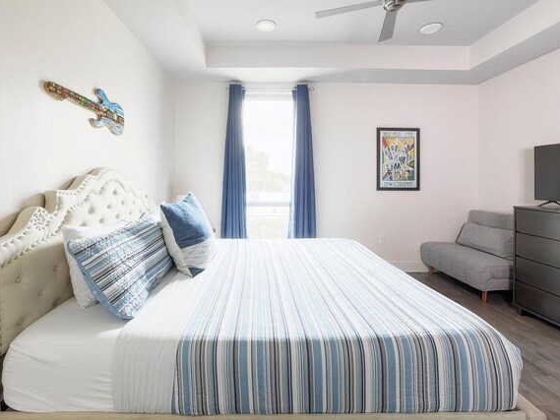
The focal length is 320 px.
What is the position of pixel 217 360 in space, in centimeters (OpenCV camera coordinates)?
(-22, 52, 111)

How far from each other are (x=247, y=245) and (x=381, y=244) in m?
2.19

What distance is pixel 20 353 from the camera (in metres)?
1.14

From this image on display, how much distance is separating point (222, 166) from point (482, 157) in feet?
10.9

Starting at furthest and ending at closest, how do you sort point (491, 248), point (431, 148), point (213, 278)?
point (431, 148), point (491, 248), point (213, 278)

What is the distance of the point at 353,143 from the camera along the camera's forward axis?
13.6ft

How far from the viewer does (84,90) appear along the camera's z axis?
77.5 inches

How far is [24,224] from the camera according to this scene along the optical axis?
134cm

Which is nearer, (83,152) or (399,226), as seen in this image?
(83,152)

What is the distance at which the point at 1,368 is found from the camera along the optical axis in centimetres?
120

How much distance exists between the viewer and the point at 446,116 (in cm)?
421

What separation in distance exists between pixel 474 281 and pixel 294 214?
6.65 feet

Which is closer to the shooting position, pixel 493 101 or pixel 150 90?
pixel 150 90

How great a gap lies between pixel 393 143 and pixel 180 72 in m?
2.72

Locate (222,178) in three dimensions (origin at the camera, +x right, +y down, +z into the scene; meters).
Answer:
(-0.72, -0.40, 4.04)

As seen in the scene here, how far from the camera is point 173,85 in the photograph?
13.0 feet

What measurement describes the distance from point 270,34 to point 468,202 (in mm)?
3256

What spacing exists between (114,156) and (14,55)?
3.45ft

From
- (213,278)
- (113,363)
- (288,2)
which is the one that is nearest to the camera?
(113,363)

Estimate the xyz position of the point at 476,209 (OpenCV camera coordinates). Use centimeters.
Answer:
(259, -1, 430)

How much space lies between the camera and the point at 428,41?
352 centimetres

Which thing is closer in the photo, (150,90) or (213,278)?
(213,278)

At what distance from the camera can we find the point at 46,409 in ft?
3.69
